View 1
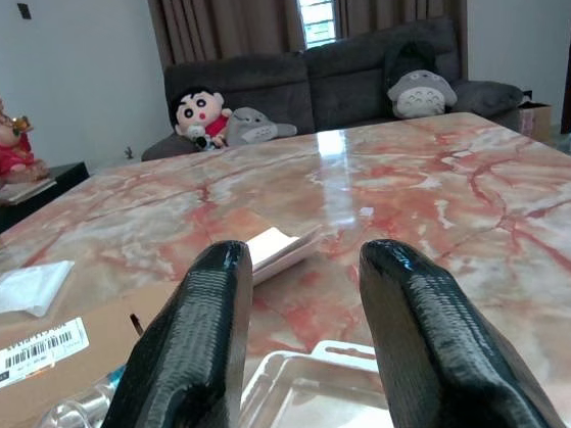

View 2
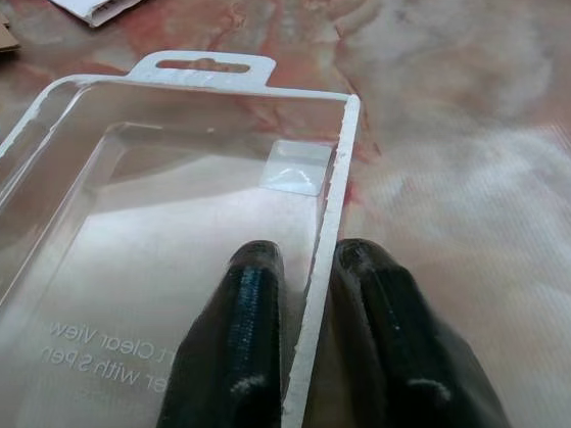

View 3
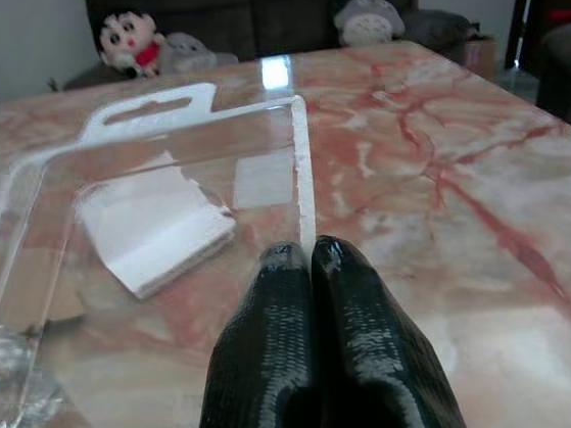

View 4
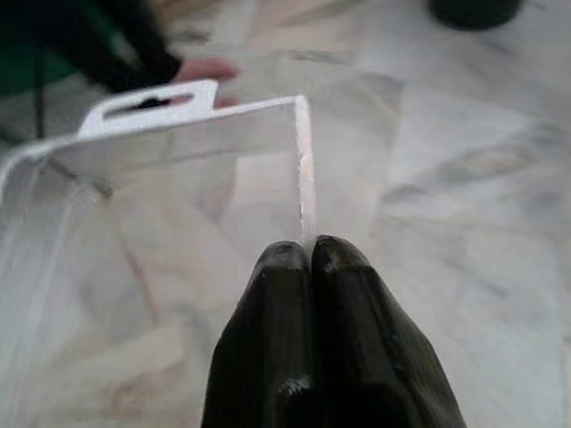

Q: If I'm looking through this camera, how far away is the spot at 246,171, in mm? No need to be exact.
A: About 143 mm
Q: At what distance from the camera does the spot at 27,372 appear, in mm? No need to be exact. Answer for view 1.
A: About 313 mm
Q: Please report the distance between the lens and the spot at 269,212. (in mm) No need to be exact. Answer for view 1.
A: About 557 mm
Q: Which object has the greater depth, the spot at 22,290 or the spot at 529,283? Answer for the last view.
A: The spot at 529,283
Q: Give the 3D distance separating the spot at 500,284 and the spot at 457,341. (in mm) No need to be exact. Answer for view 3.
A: About 54 mm
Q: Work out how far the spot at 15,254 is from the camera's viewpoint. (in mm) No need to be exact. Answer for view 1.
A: About 584 mm
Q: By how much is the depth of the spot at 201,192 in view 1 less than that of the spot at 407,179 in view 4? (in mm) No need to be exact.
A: 173 mm
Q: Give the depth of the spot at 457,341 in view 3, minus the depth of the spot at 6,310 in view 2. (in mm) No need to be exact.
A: 95 mm
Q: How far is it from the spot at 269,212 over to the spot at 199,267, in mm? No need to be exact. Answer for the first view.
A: About 479 mm
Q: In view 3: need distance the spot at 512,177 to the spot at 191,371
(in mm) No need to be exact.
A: About 290 mm
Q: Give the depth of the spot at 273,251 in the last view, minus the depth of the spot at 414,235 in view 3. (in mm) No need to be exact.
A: -212 mm
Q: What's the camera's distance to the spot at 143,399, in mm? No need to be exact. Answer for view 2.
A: About 97 mm
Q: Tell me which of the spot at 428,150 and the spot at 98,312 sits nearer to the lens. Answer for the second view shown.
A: The spot at 98,312
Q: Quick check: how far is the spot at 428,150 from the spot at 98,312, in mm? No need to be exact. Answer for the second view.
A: About 111 mm
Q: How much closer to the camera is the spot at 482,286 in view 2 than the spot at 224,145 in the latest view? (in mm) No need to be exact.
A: 35 mm
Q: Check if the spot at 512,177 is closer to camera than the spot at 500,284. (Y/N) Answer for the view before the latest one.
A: N
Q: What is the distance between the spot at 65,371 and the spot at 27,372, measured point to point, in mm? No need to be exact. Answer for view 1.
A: About 35 mm
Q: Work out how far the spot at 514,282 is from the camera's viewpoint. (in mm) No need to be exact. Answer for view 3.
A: About 245 mm
